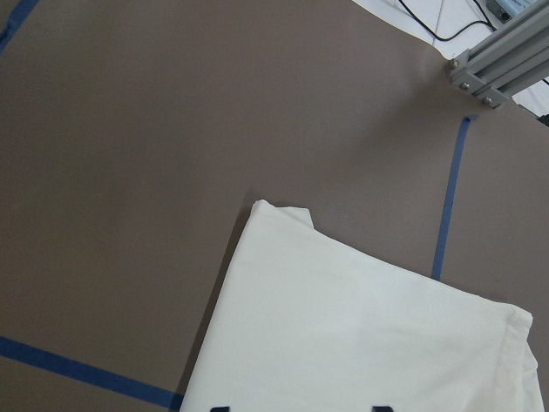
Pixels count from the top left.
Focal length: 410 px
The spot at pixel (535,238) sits 43.4 cm from the camera.
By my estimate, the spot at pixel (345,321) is 32.9 cm from the camera.
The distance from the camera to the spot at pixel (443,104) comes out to 43.1 cm.
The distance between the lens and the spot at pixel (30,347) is 24.7 cm.
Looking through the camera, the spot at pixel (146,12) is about 33.1 cm away.
